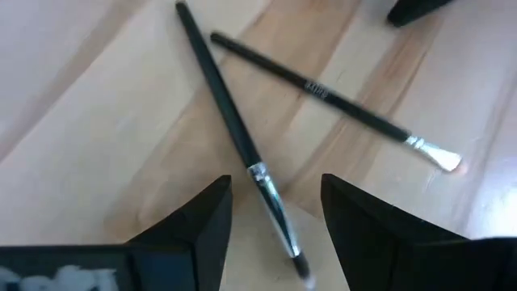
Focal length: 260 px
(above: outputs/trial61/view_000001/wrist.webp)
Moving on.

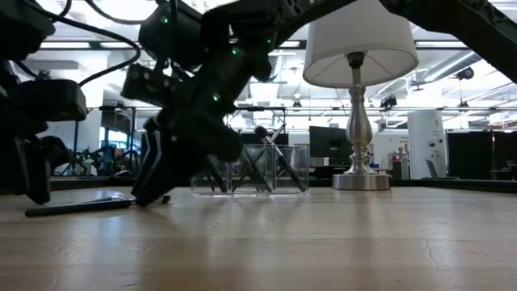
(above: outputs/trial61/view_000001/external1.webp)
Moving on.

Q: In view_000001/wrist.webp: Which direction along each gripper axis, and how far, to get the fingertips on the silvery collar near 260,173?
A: The three-part move needed to put the fingertips on the silvery collar near 260,173 is 0.9 cm to the left, 0.2 cm up and 0.9 cm forward.
